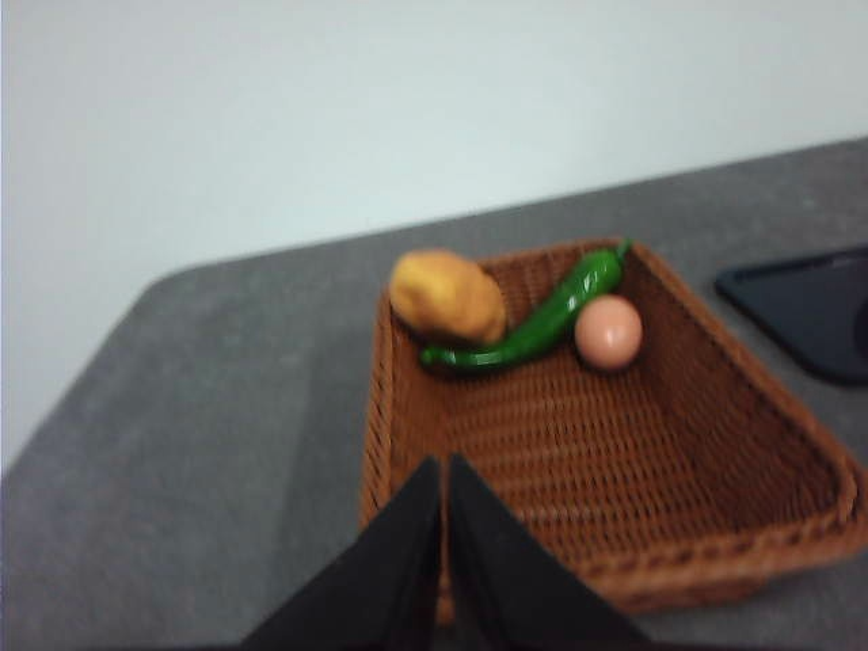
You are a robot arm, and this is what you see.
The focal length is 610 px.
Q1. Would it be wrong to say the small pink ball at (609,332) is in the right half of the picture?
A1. no

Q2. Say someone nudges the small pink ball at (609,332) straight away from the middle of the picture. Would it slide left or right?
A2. right

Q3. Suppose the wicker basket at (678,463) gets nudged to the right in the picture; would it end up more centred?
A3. no

